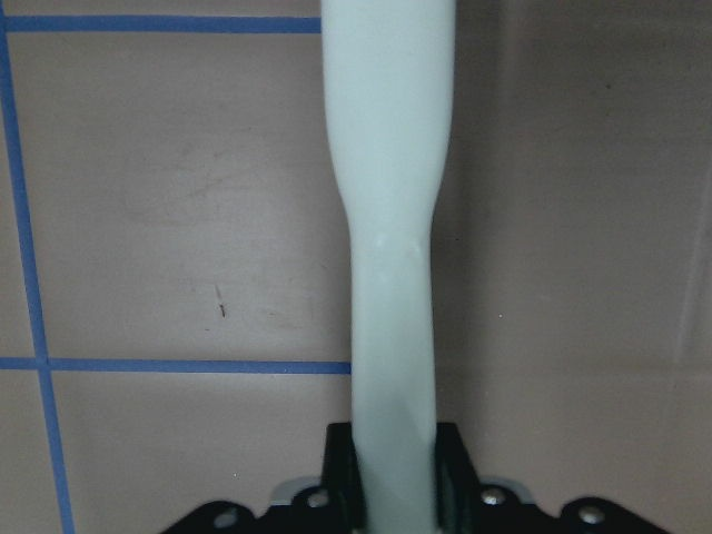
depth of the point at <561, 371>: 38.9 centimeters
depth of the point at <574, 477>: 41.1 centimeters
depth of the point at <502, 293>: 37.5 centimeters
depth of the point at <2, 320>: 38.3 centimeters
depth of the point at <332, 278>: 37.4 centimeters
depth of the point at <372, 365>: 14.3 centimeters
